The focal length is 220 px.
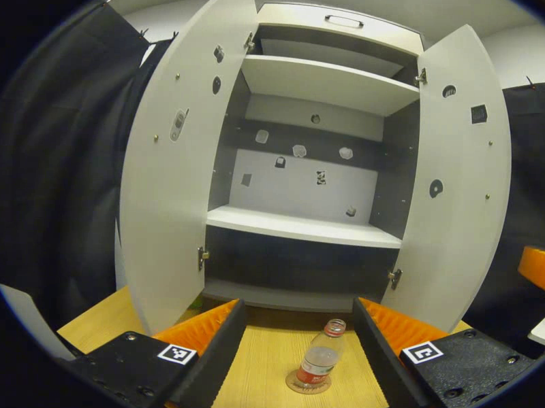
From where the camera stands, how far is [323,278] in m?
0.609

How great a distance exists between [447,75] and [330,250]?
0.683 meters

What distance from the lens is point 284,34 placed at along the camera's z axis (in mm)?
453

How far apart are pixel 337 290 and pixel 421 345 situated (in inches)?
21.05

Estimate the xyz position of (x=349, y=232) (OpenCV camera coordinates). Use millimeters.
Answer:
(185, 82, 503)

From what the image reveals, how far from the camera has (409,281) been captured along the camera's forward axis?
36.5 cm

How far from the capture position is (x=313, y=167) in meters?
0.705

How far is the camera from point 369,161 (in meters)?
0.693

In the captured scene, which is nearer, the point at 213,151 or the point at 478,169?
the point at 478,169

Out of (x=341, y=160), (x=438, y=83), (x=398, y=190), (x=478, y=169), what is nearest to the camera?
(x=478, y=169)

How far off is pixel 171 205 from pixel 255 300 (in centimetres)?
31.1

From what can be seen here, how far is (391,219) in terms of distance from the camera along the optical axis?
21.42 inches

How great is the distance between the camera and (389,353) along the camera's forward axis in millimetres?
66

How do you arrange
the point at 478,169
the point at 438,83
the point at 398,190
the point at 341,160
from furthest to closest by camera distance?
the point at 341,160
the point at 398,190
the point at 438,83
the point at 478,169

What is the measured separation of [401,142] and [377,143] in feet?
0.525

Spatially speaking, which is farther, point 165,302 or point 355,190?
point 355,190

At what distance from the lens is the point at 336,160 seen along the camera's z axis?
0.698m

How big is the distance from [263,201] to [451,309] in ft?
2.049

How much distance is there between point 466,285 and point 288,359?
40.0 cm

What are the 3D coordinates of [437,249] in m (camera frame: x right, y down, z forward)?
(0.298, 0.100, 0.306)

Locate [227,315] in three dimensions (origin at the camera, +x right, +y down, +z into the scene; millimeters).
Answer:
(-32, 82, 123)

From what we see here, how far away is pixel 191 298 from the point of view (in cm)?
39.2

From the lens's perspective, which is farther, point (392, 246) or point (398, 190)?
point (398, 190)
